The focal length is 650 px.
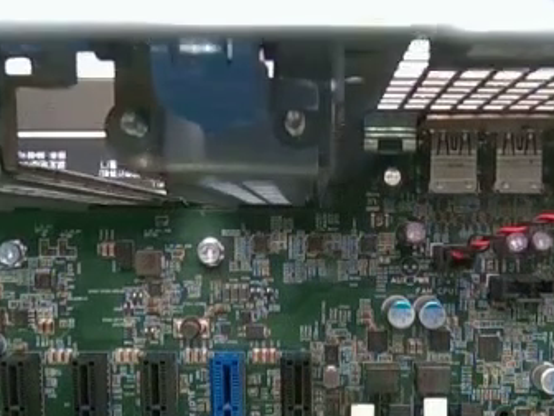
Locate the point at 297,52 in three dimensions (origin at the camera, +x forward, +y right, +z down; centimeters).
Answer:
(7.6, 0.2, -1.7)

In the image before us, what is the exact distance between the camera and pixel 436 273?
0.191 meters

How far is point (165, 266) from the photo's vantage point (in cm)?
19.6

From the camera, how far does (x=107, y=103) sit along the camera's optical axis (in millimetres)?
193

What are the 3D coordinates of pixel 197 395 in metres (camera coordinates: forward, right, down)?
(0.194, -0.024, 0.057)

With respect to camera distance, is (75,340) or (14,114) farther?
(75,340)

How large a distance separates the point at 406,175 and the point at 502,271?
40mm

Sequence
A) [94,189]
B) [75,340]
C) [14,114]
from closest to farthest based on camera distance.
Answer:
[14,114] → [94,189] → [75,340]

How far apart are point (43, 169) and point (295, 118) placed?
1.54 inches

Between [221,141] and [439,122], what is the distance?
0.092m

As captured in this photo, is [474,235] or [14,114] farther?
[474,235]

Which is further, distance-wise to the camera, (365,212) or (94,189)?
(365,212)

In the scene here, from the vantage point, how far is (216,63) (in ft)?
0.233

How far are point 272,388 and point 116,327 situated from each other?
0.050 m

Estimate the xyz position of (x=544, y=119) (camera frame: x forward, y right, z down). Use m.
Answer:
(0.158, 0.066, -0.022)

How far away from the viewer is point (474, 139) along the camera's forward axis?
0.574 ft

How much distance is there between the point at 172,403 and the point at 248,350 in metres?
0.027

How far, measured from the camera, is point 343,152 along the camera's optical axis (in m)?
0.180

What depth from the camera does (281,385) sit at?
0.186 meters

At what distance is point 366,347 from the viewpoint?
190mm

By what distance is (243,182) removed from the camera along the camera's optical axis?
0.100 metres

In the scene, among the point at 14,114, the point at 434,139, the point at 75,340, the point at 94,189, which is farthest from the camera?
the point at 75,340
